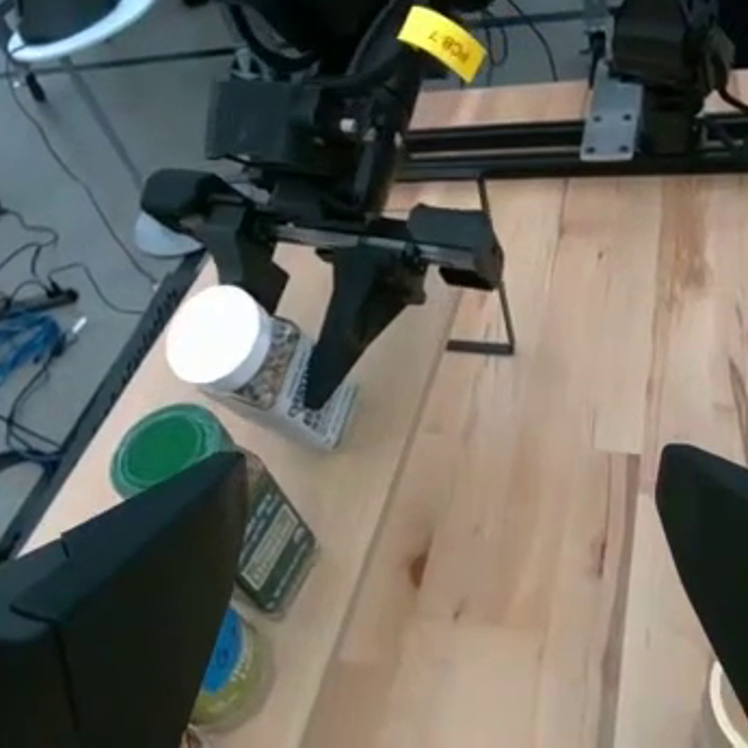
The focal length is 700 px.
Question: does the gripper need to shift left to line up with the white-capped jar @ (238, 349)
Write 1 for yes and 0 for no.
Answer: 1

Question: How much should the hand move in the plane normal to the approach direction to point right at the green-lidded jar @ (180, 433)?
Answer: 9.3 centimetres left, 6.1 centimetres down

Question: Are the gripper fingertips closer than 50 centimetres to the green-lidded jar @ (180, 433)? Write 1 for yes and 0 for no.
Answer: 1

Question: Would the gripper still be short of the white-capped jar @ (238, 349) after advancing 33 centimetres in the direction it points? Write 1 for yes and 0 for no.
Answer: 0

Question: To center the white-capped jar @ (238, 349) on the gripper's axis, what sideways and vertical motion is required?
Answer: 7.6 centimetres left, 3.8 centimetres down

